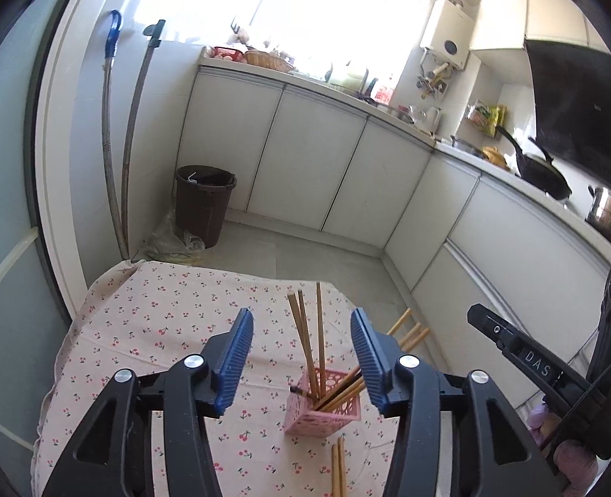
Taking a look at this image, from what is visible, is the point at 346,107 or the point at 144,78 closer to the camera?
the point at 144,78

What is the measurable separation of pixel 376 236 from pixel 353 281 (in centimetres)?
33.9

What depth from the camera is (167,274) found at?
47.4 centimetres

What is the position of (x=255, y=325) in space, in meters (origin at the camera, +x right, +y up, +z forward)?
(-0.095, -0.146, 0.444)

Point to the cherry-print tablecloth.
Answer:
(163, 313)

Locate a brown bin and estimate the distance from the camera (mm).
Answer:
(205, 204), 873 mm

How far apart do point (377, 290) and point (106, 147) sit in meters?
1.218

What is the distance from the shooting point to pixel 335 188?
119.5 cm

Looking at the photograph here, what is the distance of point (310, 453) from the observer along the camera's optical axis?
0.271 m

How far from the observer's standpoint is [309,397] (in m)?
0.265

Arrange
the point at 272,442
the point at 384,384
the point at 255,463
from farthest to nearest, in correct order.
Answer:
the point at 272,442, the point at 255,463, the point at 384,384

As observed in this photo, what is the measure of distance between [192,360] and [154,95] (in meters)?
0.851

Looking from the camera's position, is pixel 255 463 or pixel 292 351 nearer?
pixel 255 463

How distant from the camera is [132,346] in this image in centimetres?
30.8

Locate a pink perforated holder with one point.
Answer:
(323, 417)

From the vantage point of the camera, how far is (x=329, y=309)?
0.553m

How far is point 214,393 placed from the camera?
0.214 ft

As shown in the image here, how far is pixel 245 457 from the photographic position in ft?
0.784

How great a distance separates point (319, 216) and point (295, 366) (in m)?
0.959

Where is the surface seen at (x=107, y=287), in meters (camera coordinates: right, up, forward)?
(-0.412, -0.078, 0.388)
